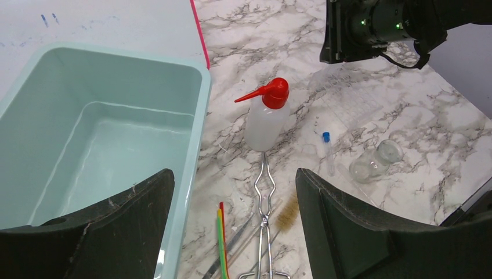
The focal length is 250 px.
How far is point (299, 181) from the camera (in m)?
0.14
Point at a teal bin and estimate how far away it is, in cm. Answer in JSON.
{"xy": [103, 107], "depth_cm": 40.0}
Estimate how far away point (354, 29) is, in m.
0.34
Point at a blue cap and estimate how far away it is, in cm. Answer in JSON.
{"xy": [325, 133], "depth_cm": 46.9}
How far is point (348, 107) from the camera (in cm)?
51.8
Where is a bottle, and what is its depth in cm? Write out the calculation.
Location: (369, 165)
Edges: (351, 175), (400, 147)
Apparent span = sqrt((400 - 351)^2 + (175 - 147)^2) = 56 px
Physical span ≈ 9.4 cm
Distance from the camera = focal length * physical span / apparent span = 250 * 9.4 / 56 = 42.0 cm
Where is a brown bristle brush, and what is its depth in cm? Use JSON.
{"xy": [288, 216], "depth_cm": 38.5}
